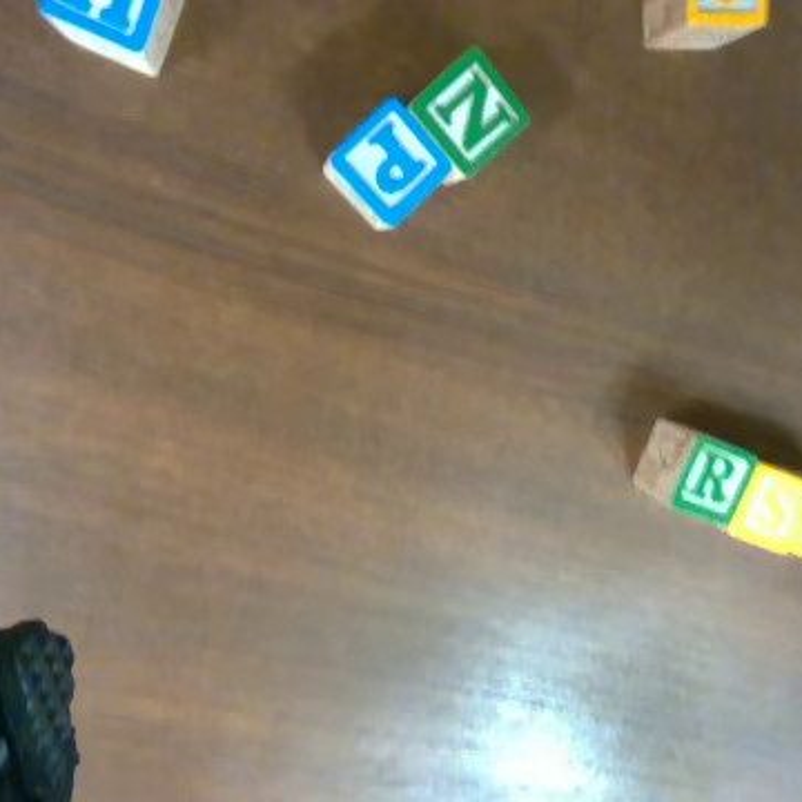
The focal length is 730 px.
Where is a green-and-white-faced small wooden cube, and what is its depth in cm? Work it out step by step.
Pixel: (473, 112)
Edges: (437, 78), (496, 156)
Span in the image = sqrt((496 - 437)^2 + (156 - 78)^2) = 98 px
Real span: about 3.1 cm
Distance = focal length * real span / span in the image = 730 * 3.1 / 98 = 23.1 cm
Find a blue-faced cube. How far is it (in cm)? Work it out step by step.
Pixel: (388, 168)
Edges: (352, 201), (427, 131)
Span in the image = sqrt((427 - 352)^2 + (201 - 131)^2) = 103 px
Real span: about 3.3 cm
Distance = focal length * real span / span in the image = 730 * 3.3 / 103 = 23.4 cm
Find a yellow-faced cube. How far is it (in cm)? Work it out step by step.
Pixel: (774, 509)
Edges: (757, 545), (788, 476)
Span in the image = sqrt((788 - 757)^2 + (545 - 476)^2) = 76 px
Real span: about 3.0 cm
Distance = focal length * real span / span in the image = 730 * 3.0 / 76 = 28.8 cm
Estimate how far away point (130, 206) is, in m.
0.249
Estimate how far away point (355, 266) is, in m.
0.268
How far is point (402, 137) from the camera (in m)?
0.233
